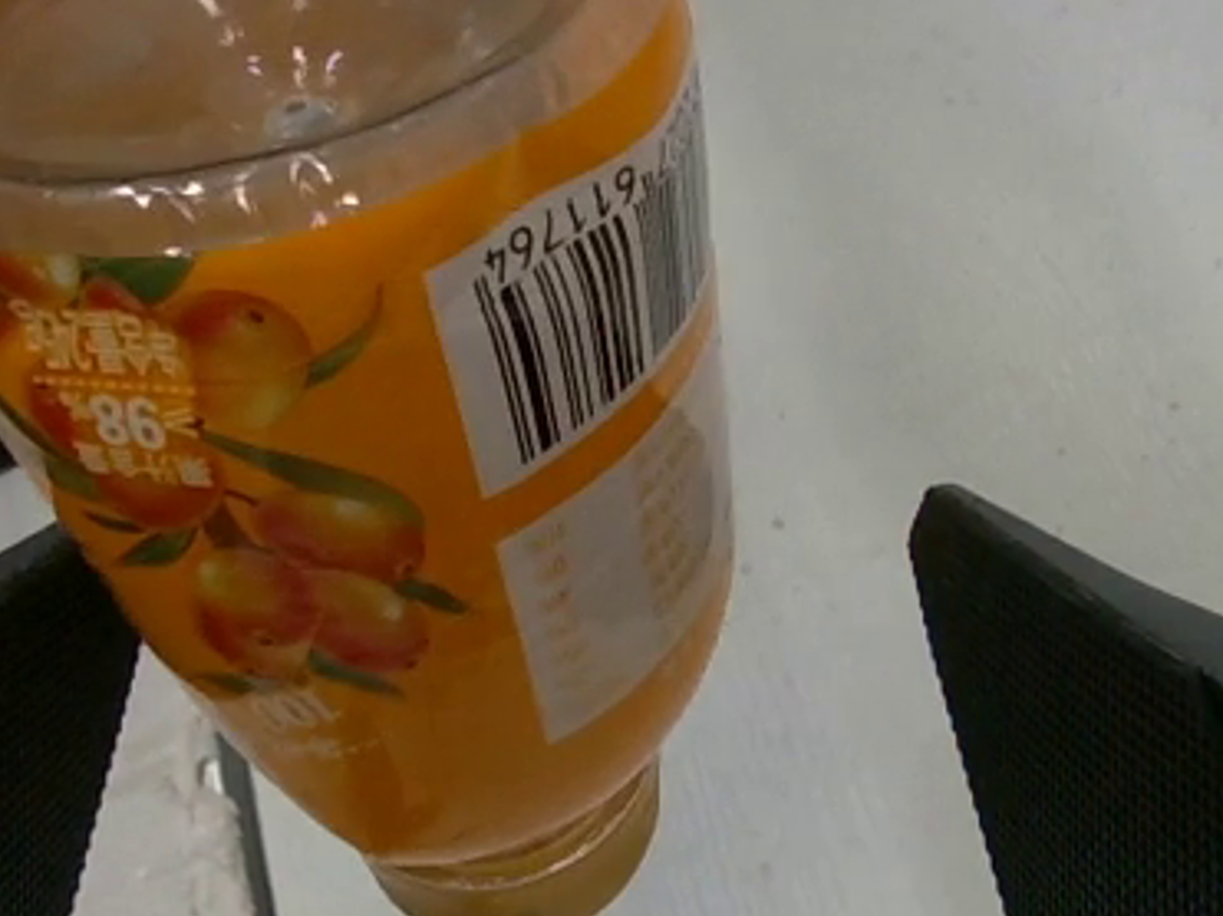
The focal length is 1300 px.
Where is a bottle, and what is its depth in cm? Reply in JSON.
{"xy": [341, 377], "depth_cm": 7.9}
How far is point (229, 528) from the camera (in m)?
0.086
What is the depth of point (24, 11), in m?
0.096
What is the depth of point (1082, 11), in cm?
40.0
